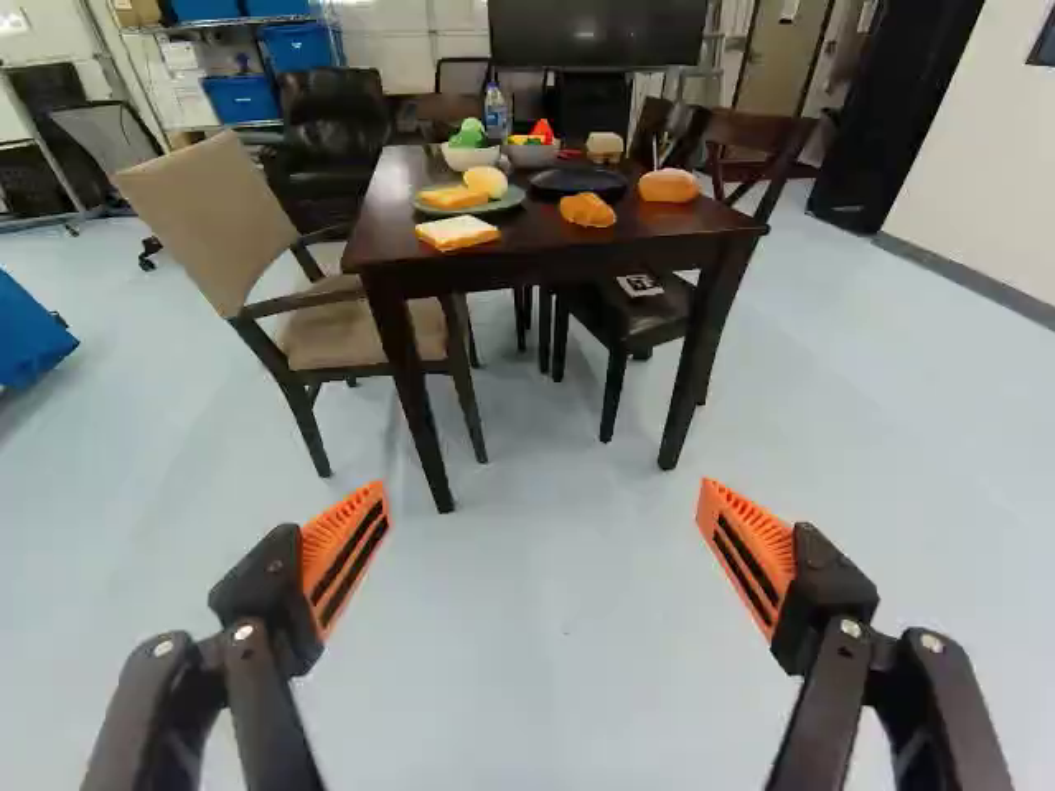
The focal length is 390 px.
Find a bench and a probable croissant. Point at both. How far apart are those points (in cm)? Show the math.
Bench: pixel (384, 226), depth ≈ 75.5 cm
Probable croissant: pixel (589, 210), depth ≈ 75.4 cm
Gap in the image plane ≈ 39.5 cm
Depth gap = 75.5 - 75.4 = 0.1 cm
Straight-line distance = √(gap in the image plane² + depth gap²) = √(39.5² + 0.1²) = 39.5 cm
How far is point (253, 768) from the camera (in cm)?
7.7
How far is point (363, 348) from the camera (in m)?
1.026
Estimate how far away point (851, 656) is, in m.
0.098
